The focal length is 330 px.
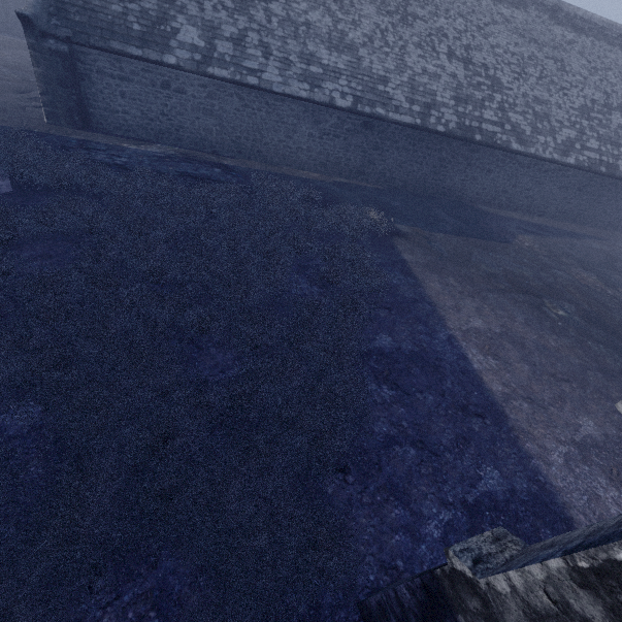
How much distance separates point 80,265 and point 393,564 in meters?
7.54

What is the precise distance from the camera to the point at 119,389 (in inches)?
194

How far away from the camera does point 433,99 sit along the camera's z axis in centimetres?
1537

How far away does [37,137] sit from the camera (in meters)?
11.7

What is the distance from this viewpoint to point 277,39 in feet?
44.6

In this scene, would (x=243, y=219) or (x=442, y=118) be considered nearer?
(x=243, y=219)

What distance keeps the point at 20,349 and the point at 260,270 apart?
15.3 feet

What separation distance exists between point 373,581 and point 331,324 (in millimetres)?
4387

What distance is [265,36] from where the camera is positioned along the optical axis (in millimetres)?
13459

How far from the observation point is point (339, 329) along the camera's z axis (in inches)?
290

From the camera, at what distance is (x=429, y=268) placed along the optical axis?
36.4 ft

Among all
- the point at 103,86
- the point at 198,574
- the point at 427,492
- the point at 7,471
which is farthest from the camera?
the point at 103,86

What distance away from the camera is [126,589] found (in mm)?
3540

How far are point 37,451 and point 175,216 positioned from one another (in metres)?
6.67

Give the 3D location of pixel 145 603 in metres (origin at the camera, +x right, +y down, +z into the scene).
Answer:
(-1.79, 3.18, 3.49)

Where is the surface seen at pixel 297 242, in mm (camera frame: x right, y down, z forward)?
(-385, -1908, 9343)

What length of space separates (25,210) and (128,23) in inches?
358

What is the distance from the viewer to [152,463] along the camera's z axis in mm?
4224

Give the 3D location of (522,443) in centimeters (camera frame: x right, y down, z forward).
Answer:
(411, 257, 639)

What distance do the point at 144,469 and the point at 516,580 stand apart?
404 centimetres

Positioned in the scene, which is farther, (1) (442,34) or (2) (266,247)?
(1) (442,34)

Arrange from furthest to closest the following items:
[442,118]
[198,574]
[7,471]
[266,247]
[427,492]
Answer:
[442,118]
[266,247]
[427,492]
[7,471]
[198,574]
